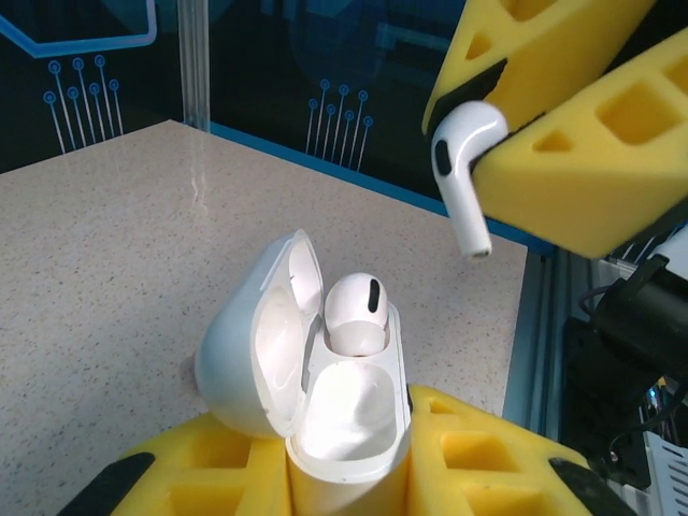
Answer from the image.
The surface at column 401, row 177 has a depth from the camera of 75.2 cm.
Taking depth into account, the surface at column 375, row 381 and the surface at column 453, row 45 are 7.0 cm apart.
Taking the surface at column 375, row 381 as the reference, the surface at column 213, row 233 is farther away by 46.3 cm.
